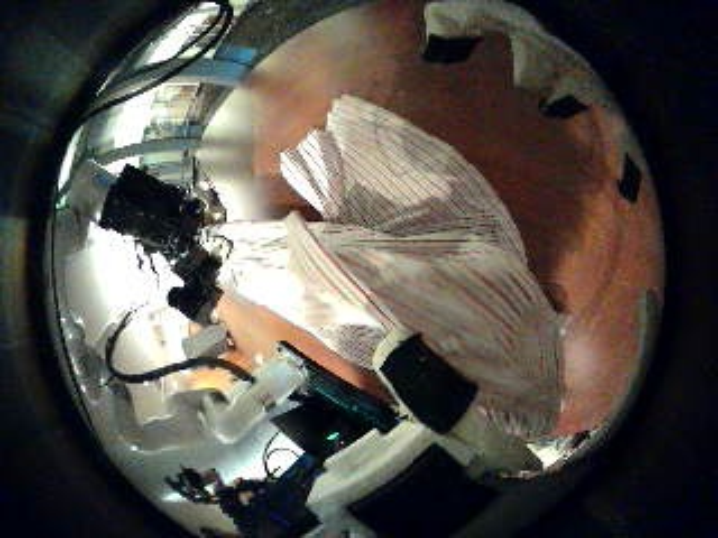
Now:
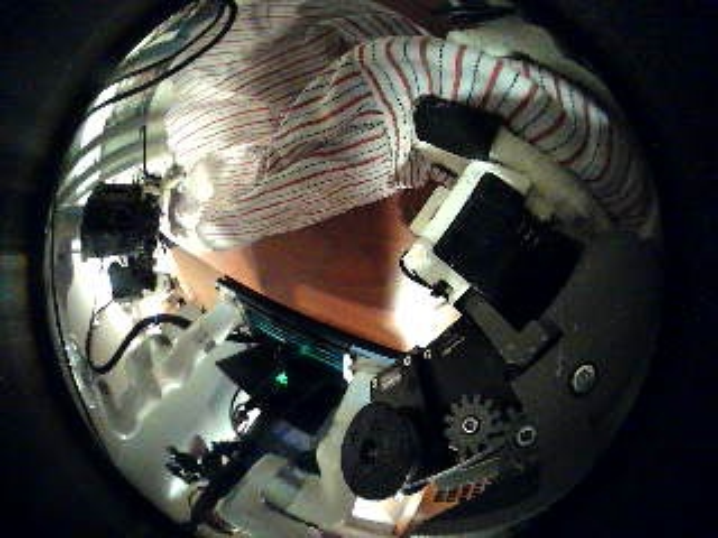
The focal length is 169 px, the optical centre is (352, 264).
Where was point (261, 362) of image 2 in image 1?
[314, 419]
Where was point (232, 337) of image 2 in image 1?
[291, 397]
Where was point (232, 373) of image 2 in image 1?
[284, 429]
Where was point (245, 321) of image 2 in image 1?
[306, 384]
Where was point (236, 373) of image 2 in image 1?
[289, 429]
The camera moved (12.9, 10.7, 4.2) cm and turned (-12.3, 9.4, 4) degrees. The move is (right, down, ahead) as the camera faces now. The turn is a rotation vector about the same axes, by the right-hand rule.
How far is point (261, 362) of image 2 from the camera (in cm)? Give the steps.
Same point in image 1: (314, 419)
Lens distortion: too large to triangulate
Depth ~ 46.8 cm
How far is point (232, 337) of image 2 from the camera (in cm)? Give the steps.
Same point in image 1: (291, 397)
Lens distortion: too large to triangulate
Depth ~ 45.3 cm
